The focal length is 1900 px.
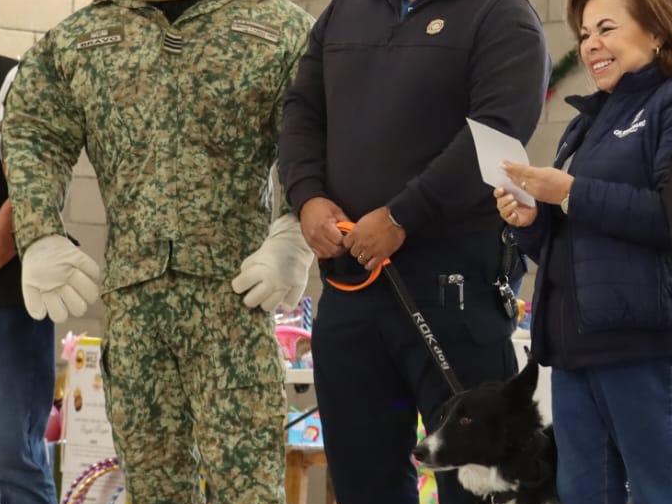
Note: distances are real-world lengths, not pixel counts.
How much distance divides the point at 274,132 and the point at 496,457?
857 millimetres

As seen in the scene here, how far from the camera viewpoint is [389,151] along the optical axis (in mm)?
3648

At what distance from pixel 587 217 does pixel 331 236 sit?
545 millimetres

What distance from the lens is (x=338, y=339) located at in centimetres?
369

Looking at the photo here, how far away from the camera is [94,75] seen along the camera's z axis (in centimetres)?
398

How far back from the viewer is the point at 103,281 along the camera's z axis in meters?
3.96

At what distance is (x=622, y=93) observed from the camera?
3.46 meters

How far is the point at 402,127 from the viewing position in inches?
144

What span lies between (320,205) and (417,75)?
31 cm

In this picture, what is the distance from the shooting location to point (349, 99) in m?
3.70

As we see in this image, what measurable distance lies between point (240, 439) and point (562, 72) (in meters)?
4.19

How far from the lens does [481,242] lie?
12.0 feet

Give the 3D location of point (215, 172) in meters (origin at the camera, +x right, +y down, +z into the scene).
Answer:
(-0.25, -0.16, 3.89)

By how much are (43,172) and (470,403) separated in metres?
1.11

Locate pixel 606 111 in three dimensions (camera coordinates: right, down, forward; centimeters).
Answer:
(50, -26, 348)

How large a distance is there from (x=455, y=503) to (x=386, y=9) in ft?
3.21

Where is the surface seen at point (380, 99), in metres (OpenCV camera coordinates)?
(0.09, -0.30, 3.67)

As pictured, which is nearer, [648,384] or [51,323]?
[648,384]

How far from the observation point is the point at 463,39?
365 cm

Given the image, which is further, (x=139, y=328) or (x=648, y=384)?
(x=139, y=328)

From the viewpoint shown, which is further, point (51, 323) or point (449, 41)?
point (51, 323)
